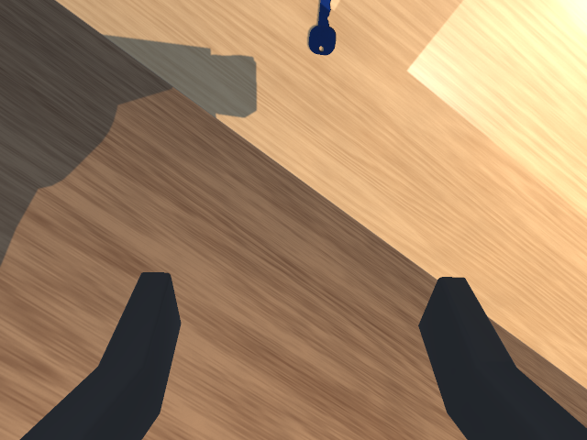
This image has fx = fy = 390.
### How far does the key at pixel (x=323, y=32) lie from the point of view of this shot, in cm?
About 26.7 cm from the camera.

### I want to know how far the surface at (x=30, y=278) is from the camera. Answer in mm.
Approximately 248 mm.

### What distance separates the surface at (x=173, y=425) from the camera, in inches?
Looks like 9.5 in.

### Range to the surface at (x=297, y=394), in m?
Close to 0.301 m.

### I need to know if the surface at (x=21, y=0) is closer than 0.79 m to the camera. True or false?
true

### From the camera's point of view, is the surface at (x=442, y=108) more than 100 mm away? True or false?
true

